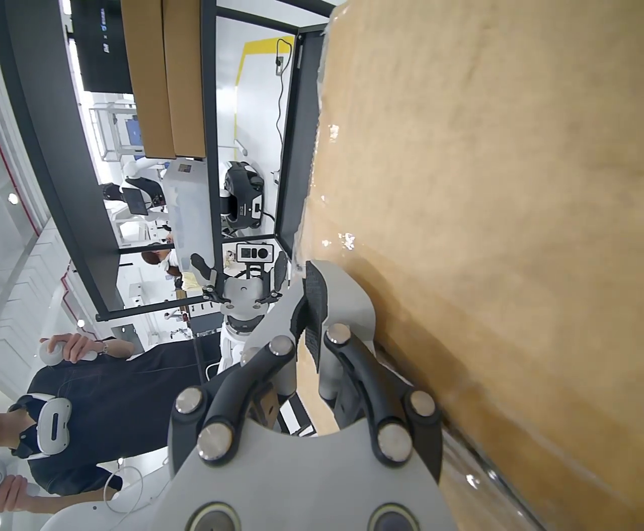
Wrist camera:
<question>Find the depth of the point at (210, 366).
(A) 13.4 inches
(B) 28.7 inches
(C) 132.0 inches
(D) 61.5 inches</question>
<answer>B</answer>
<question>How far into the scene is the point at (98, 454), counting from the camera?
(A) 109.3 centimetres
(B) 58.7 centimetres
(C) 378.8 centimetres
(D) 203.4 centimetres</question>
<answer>B</answer>
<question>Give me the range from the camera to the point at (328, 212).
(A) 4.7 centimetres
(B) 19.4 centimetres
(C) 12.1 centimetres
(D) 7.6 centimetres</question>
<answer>C</answer>
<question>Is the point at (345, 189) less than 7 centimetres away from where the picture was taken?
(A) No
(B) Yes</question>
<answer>A</answer>
